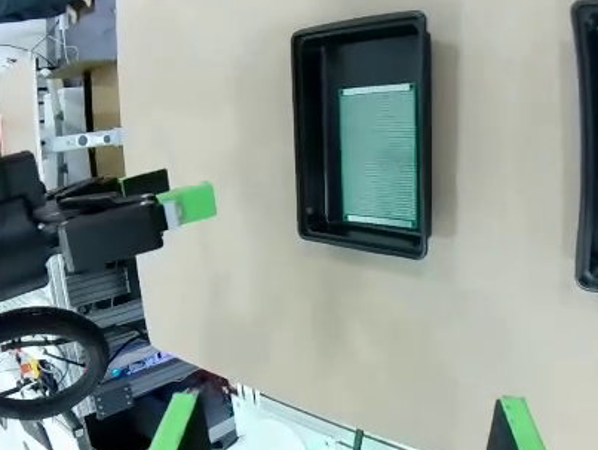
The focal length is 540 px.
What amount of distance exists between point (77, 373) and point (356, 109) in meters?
1.52

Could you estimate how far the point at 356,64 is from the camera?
448mm

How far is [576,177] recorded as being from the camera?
333 mm

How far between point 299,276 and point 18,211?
1.017 ft

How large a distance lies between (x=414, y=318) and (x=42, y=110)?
7.151ft

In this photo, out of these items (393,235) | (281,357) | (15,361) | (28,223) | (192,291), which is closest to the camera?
(28,223)

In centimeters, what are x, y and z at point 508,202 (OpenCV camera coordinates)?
(15.5, -1.8, 37.3)

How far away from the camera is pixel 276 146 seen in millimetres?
535

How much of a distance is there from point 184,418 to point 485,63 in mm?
341

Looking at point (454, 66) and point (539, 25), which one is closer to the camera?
point (539, 25)

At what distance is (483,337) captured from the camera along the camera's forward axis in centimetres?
40.4

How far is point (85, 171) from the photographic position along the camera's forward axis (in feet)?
6.94

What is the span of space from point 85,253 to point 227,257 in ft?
1.12

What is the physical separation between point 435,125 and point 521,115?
0.07 metres

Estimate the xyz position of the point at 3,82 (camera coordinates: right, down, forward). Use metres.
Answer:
(-1.059, -0.519, 1.655)

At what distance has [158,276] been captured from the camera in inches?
29.51

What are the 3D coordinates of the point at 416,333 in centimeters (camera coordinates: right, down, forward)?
(10.2, 9.5, 45.1)

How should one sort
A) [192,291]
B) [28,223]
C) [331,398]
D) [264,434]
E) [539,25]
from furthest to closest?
1. [264,434]
2. [192,291]
3. [331,398]
4. [539,25]
5. [28,223]

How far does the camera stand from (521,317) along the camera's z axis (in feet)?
1.24

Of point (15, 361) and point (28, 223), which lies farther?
point (15, 361)

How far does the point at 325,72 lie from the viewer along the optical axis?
473 millimetres

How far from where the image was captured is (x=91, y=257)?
28.7cm
